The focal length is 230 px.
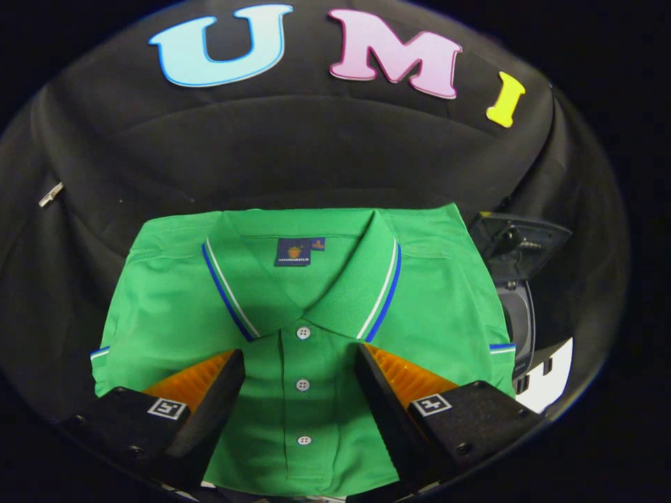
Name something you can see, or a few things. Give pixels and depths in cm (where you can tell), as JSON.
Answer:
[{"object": "shirt", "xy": [162, 314], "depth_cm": 13.9}, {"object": "dark label", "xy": [293, 252], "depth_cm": 18.3}, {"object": "dark machine", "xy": [516, 272]}, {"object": "small metal clip", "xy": [50, 193]}]

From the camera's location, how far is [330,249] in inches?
7.37

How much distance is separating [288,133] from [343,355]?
60.1cm

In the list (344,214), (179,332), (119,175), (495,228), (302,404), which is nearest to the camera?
(302,404)

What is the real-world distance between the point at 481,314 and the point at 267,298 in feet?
0.589

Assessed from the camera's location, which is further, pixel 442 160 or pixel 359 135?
pixel 442 160

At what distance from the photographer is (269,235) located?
0.628 ft

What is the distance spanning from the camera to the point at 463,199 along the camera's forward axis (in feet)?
2.711

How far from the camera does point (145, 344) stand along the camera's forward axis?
11.7cm

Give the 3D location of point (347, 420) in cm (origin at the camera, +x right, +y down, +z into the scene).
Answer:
(1.3, 12.0, 10.5)

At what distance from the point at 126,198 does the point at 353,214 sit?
81.9cm

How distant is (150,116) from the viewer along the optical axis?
1.096ft

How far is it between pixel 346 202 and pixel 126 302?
72.1cm

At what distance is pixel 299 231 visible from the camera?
0.195m

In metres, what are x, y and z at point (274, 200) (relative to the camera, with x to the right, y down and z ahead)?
(-0.196, -0.196, 0.717)

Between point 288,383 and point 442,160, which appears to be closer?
point 288,383

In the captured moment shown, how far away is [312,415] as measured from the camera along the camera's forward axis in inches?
4.17

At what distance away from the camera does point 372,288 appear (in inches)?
6.45
